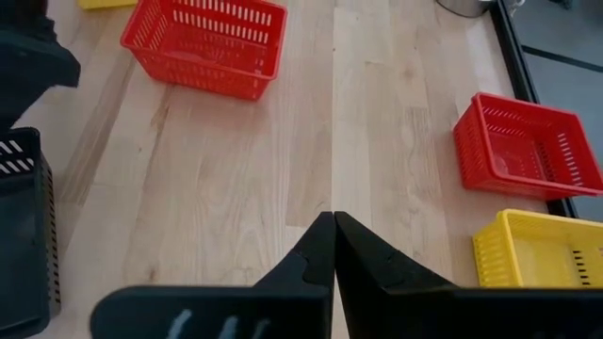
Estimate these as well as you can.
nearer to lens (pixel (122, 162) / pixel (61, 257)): Pixel (61, 257)
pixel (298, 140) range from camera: 35.4 cm
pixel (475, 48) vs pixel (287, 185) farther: Pixel (475, 48)
